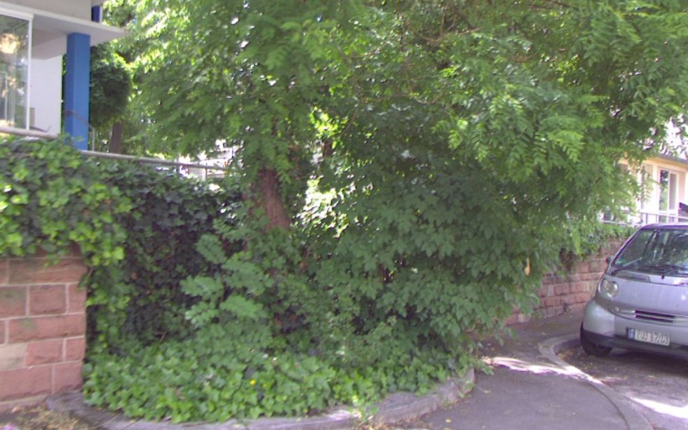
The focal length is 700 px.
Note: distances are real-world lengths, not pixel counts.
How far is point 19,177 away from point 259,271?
6.42 ft

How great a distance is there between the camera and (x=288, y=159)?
5.47m

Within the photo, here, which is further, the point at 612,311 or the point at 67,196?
the point at 612,311

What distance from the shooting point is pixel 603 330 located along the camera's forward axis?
8.26 metres

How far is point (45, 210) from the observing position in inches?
162

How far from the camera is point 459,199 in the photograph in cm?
527

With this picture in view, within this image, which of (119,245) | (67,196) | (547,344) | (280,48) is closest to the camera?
(280,48)

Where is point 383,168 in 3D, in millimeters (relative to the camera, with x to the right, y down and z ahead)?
(282, -347, 5496)

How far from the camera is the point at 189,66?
4.44 meters

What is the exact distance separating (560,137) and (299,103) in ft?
5.28

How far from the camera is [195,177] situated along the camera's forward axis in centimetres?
665

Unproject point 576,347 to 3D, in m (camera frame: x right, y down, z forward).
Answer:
(2.63, 1.48, 8.70)

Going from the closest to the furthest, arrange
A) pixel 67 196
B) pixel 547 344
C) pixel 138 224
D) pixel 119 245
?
pixel 67 196, pixel 119 245, pixel 138 224, pixel 547 344

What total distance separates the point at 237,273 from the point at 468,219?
1839mm

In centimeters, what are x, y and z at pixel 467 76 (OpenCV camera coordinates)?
(74, -82, 449)

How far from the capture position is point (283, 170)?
5508mm

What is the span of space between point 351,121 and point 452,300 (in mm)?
1504

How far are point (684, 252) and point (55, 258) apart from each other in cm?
814

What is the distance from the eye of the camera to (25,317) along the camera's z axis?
4.20 meters

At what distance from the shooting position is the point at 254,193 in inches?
218

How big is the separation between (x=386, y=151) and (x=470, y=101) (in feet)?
4.11

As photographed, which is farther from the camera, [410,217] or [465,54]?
[410,217]

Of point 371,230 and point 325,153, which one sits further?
point 325,153
